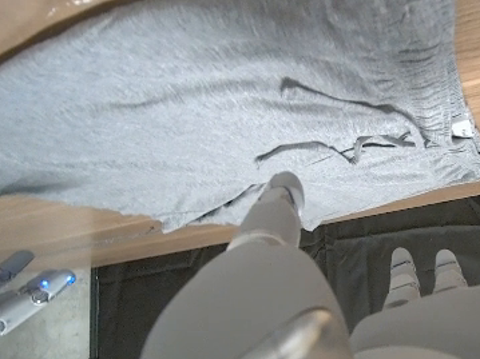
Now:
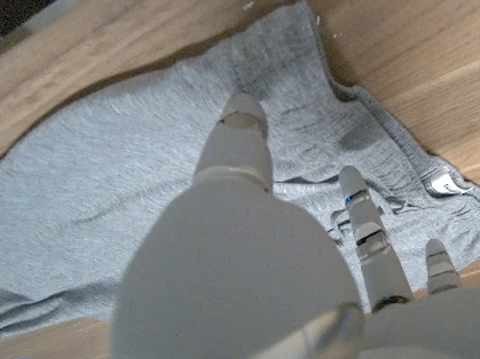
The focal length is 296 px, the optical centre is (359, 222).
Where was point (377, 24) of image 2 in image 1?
out of view
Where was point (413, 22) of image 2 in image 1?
out of view
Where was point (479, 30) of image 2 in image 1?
out of view
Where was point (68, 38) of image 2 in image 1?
out of view
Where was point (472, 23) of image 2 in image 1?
out of view
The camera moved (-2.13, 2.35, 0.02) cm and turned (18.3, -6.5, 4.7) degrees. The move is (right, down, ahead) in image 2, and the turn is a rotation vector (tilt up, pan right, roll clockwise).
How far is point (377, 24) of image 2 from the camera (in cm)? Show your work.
In image 1: out of view, so can't triangulate
Depth by eye ≈ 15.1 cm
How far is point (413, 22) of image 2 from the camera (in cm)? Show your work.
In image 1: out of view, so can't triangulate
Depth by eye ≈ 15.3 cm
